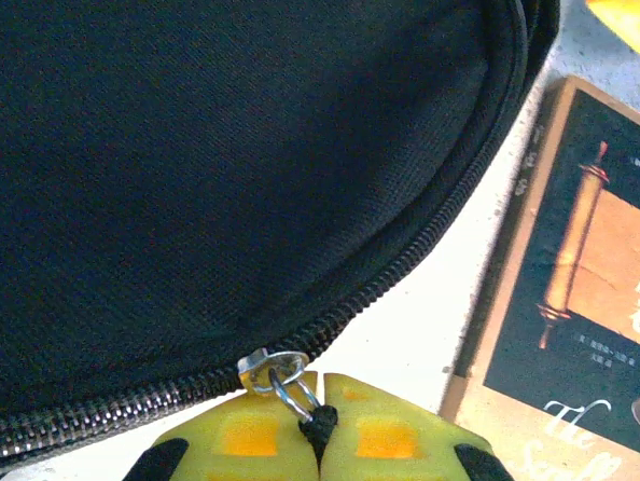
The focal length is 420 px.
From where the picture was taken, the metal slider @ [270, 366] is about 4 inches away.
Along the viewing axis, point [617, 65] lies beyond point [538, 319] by 2 inches.
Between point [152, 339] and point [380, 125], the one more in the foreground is point [152, 339].
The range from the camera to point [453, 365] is 7 inches.
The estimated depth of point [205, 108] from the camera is 5 inches.
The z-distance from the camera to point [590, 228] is 7 inches.
